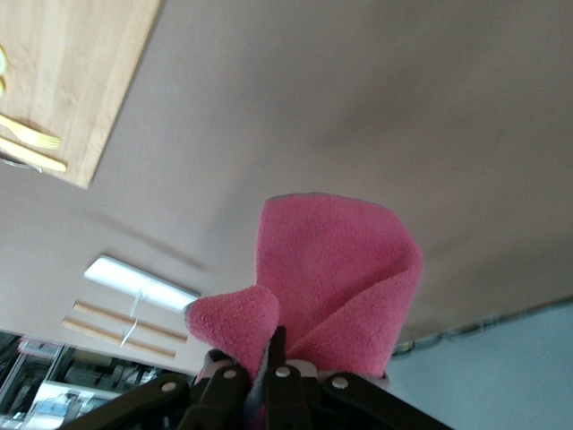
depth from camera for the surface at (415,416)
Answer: Around 9.3 cm.
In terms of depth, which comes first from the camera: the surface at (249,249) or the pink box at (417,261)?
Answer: This photo doesn't show any pink box.
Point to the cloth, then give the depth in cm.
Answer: (340,278), 18.5 cm
